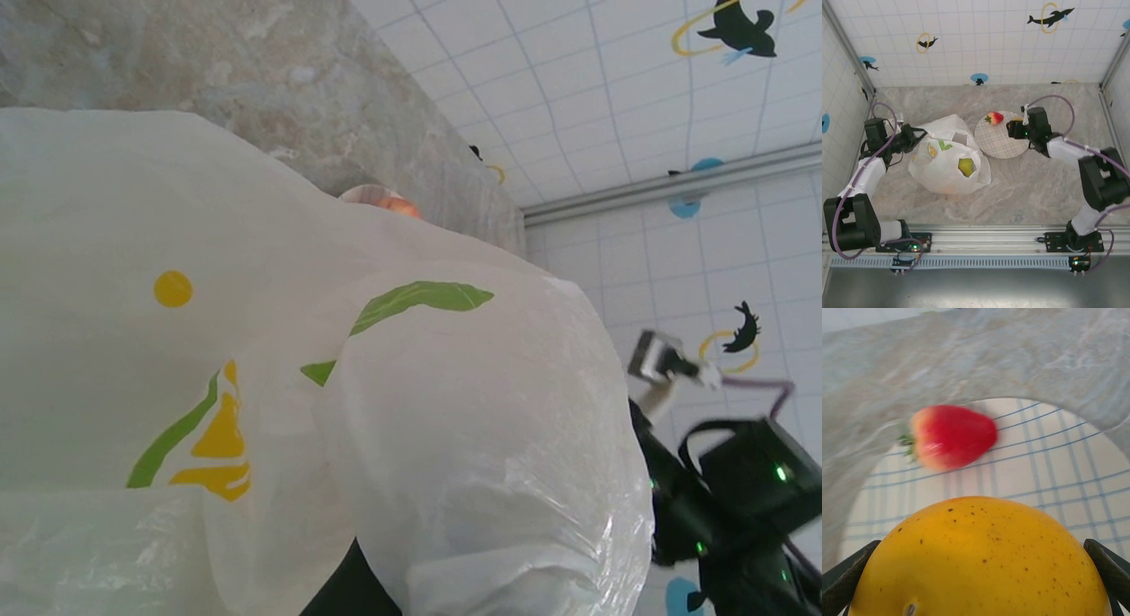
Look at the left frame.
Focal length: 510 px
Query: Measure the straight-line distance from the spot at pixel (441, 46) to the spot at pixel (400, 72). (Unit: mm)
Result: 59 mm.
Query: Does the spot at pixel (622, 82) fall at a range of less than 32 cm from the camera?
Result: No.
